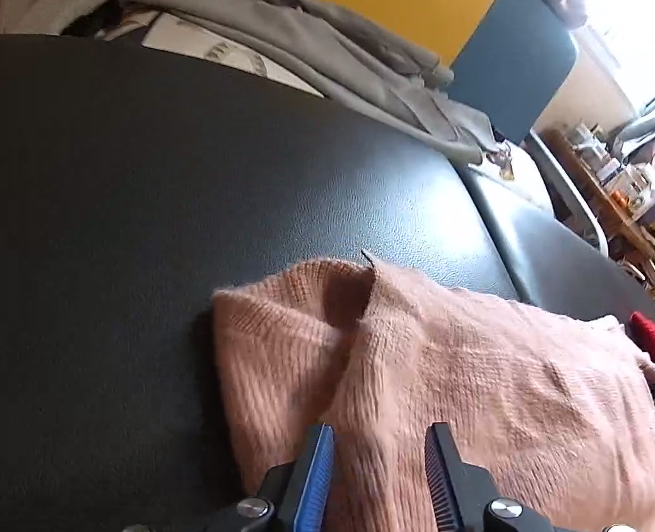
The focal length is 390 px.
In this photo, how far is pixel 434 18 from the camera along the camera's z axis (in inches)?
31.55

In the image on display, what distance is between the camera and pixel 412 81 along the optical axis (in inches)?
32.67

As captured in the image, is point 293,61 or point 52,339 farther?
point 293,61

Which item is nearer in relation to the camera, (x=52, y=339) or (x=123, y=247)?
(x=52, y=339)

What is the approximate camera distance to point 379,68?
2.463 feet

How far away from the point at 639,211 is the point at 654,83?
2.224ft

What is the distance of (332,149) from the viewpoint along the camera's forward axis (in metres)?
0.342

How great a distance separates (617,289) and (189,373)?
74.8 cm

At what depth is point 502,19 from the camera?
81.9 centimetres

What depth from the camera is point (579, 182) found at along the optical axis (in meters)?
1.285

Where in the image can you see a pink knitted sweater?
(489, 387)

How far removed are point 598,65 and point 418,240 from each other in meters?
1.545

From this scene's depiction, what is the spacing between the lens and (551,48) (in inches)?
35.07

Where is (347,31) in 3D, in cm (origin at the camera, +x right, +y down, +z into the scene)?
(2.4, -50.7, 72.9)

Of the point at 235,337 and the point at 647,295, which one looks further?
the point at 647,295

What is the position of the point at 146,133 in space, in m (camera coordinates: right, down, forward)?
(-0.128, -0.095, 0.244)

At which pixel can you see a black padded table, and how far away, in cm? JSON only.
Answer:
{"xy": [98, 213], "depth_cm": 18.8}

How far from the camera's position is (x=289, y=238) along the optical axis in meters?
0.246

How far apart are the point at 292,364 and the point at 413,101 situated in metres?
0.750
